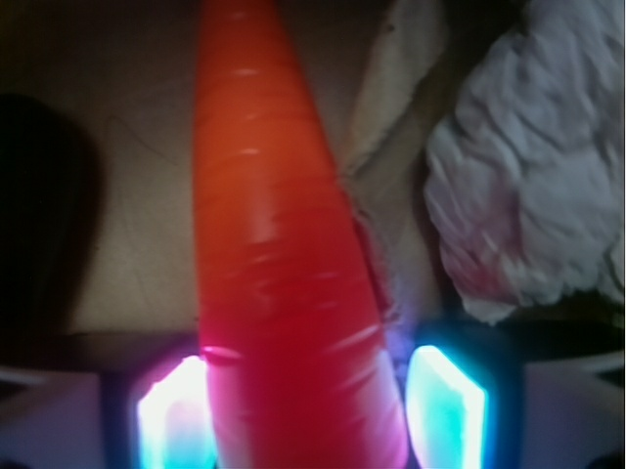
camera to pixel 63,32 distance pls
63 millimeters

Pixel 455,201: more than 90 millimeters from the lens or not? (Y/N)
N

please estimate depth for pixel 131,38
63 millimeters

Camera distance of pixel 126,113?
62 millimeters

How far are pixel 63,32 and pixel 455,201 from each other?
85 millimeters

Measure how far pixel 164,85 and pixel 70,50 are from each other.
23 millimeters

